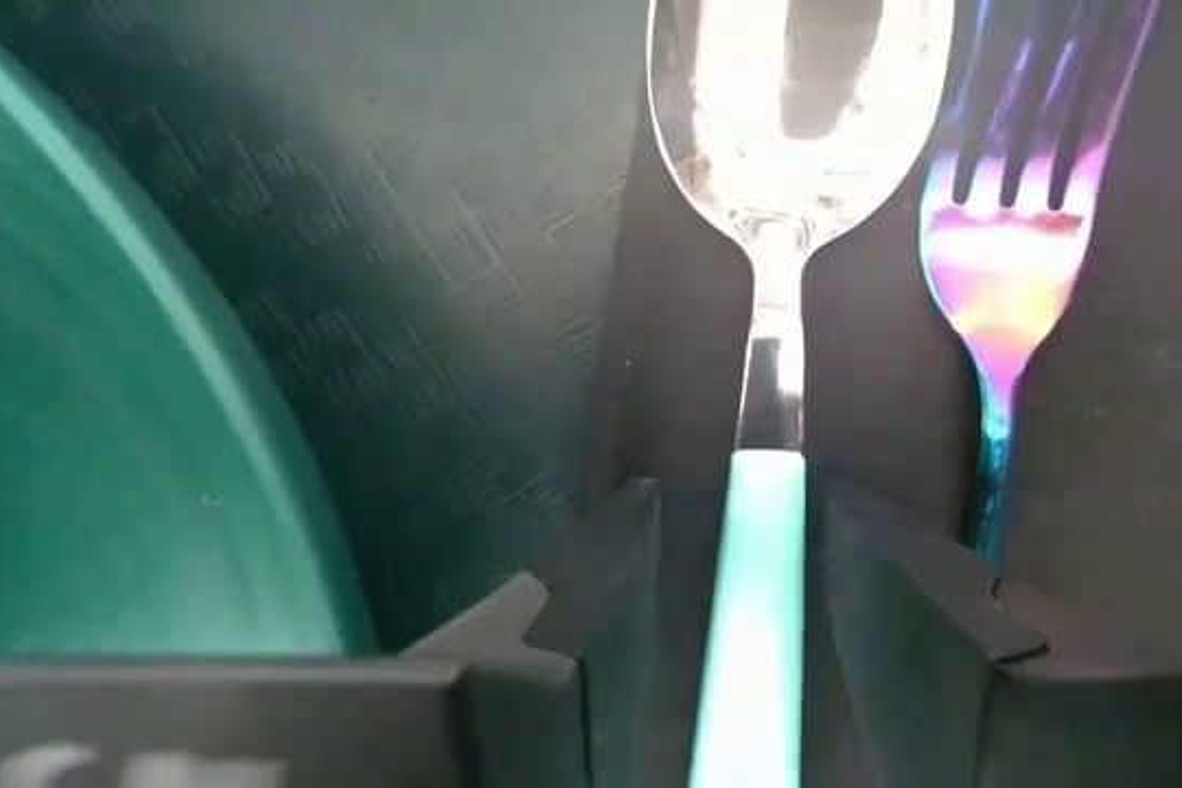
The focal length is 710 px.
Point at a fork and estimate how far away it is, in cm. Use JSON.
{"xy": [1021, 156], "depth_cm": 9.3}
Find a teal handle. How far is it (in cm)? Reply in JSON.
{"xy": [749, 701], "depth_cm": 9.6}
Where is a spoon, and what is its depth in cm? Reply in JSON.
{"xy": [789, 145], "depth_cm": 9.3}
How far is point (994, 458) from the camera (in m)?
0.099
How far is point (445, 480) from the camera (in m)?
0.105
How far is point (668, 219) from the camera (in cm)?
9.7
